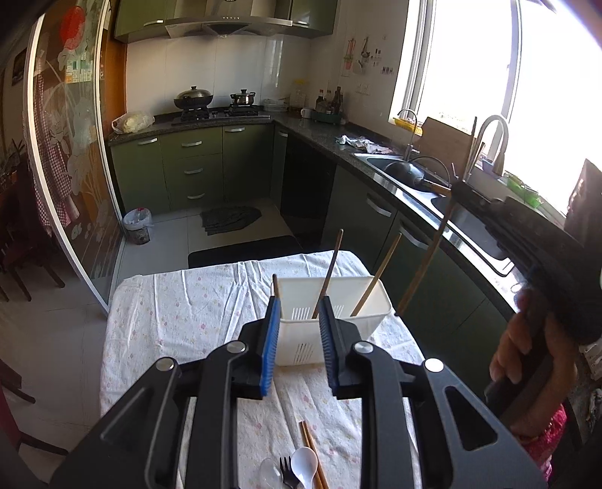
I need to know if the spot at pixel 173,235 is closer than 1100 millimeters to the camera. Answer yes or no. no
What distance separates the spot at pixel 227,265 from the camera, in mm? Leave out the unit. 496
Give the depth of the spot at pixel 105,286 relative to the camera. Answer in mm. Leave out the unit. 1024
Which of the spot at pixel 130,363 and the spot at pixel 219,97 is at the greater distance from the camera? spot at pixel 219,97
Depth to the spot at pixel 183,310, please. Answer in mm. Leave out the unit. 395
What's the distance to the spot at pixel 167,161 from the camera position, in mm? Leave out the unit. 1423
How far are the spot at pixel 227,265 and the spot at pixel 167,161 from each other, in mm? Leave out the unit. 1404
